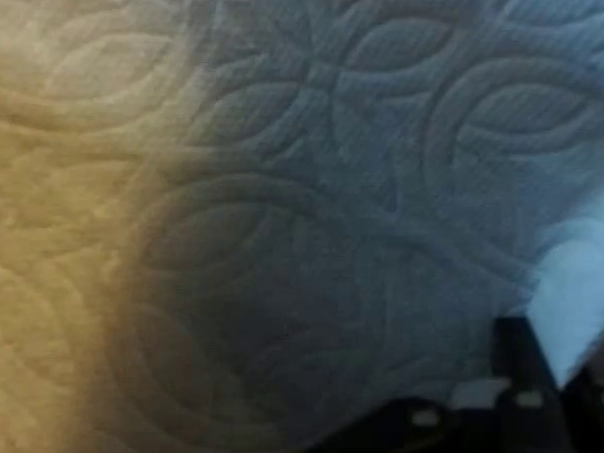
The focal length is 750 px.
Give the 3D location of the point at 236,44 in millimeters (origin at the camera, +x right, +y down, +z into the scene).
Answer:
(-11, -32, 137)

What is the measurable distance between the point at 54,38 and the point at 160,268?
45 millimetres

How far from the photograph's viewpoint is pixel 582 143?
0.462 ft

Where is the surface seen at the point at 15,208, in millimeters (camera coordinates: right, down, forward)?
(-52, -3, 143)

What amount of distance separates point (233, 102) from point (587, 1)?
67mm

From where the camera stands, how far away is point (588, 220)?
0.145m

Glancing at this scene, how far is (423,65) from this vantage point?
5.49 inches

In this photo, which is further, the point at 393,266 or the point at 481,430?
the point at 393,266

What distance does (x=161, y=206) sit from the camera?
142mm

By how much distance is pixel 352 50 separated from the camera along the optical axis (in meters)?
0.139

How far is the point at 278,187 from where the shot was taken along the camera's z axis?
0.142m

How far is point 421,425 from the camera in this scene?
0.107 m

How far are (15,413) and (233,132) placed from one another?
0.067 meters

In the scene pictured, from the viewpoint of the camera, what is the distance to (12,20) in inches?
5.48

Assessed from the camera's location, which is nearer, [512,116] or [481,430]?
[481,430]

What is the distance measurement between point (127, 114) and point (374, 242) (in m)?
0.051

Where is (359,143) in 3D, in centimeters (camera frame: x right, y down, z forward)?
(1.1, -1.6, 14.2)

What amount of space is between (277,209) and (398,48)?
37 millimetres

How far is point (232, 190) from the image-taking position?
141 mm
